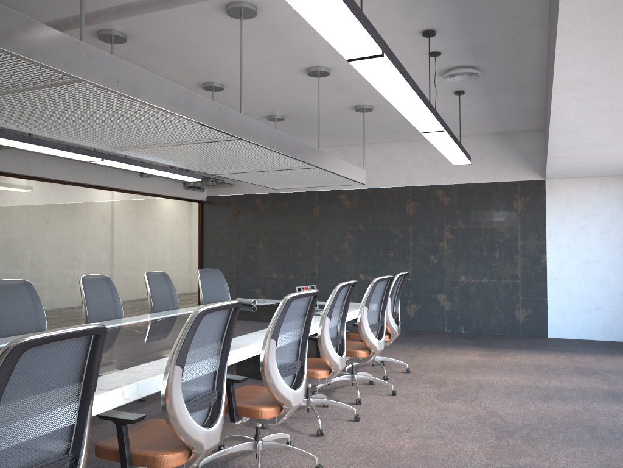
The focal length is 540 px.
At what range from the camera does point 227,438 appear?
373 cm

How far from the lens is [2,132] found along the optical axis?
5.10m

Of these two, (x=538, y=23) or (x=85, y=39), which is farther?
(x=85, y=39)

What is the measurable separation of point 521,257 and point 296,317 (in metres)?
6.44

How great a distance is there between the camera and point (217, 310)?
2537mm

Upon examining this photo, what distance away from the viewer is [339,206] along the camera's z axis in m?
10.1

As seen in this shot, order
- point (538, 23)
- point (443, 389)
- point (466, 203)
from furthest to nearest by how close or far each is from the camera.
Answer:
1. point (466, 203)
2. point (443, 389)
3. point (538, 23)

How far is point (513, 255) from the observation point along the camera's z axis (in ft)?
29.2

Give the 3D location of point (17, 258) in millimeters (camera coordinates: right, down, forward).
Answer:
(-3987, 334, 7313)

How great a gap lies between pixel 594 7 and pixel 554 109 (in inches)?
77.5

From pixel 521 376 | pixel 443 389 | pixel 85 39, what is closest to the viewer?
pixel 85 39

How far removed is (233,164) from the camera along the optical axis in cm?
568

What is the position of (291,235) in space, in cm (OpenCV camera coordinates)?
(-38, 3, 1048)

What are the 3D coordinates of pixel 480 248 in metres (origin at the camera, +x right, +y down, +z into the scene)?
(2.86, 0.24, 9.10)

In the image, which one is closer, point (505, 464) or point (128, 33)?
point (505, 464)

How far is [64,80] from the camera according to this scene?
284cm

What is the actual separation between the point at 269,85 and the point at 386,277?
110 inches

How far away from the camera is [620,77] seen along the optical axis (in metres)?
3.56

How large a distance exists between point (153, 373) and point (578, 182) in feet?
25.5

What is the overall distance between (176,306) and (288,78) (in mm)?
2974

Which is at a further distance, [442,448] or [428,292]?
[428,292]

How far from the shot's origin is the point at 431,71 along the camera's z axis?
589 centimetres

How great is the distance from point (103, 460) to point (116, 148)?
257cm
